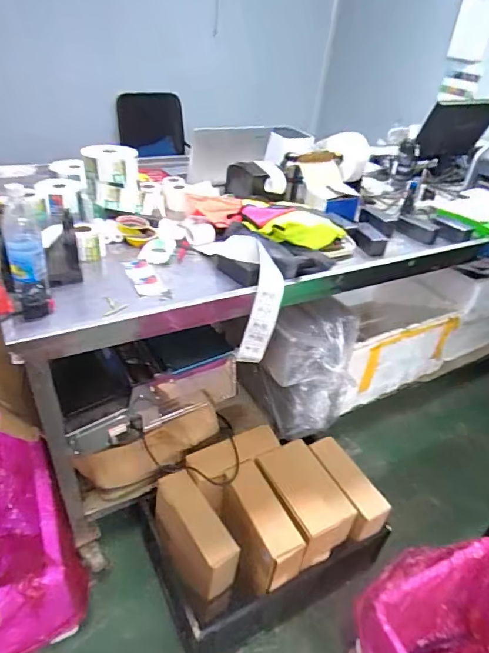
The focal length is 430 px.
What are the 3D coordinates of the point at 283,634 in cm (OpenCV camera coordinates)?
(10.5, 82.7, 116.4)

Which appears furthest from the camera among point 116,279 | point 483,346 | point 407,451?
point 483,346

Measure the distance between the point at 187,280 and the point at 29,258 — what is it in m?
0.35

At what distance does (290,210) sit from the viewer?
118.2cm

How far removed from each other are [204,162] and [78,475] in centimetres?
115.5

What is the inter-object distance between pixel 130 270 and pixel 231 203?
1.270 ft

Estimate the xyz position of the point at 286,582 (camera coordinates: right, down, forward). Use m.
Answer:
(0.102, 0.620, 1.049)

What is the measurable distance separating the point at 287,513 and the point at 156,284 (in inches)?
25.14

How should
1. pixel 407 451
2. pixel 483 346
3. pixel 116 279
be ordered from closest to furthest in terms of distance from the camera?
pixel 116 279 → pixel 407 451 → pixel 483 346

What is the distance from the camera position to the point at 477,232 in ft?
4.62

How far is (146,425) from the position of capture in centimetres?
106.9

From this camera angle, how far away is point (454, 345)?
1.76 meters

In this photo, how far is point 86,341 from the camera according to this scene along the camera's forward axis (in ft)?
2.79

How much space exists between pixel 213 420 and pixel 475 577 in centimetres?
81.1

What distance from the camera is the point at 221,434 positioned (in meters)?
1.33

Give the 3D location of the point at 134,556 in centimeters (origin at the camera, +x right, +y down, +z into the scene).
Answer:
(-32.3, 67.4, 126.8)

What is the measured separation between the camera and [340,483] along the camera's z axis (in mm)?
1178

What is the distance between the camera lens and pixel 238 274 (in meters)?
1.06

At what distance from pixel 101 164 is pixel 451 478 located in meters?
1.59

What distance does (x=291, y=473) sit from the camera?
115.3 centimetres

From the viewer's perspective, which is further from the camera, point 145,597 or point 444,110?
point 444,110

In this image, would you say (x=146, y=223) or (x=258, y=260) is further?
(x=146, y=223)

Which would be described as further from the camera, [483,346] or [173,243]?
[483,346]
